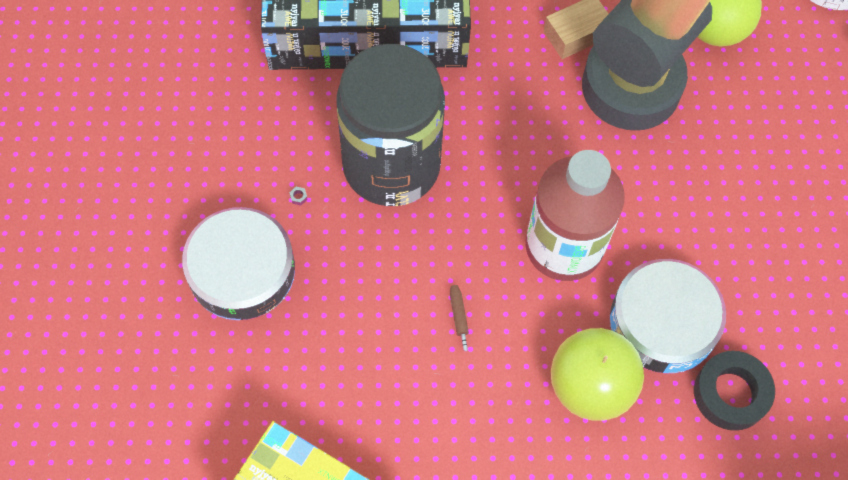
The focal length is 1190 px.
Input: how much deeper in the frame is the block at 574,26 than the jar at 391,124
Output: Something like 0.160 meters.
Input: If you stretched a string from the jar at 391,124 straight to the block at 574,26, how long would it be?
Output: They're about 0.243 meters apart.
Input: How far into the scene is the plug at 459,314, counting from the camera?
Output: Depth: 0.927 meters.
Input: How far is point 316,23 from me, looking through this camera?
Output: The camera is 0.964 meters from point 316,23.
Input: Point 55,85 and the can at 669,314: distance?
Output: My estimate is 0.546 meters.
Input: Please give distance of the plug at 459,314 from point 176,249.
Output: roughly 0.234 meters
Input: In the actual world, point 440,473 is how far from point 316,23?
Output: I'd say 0.372 meters.
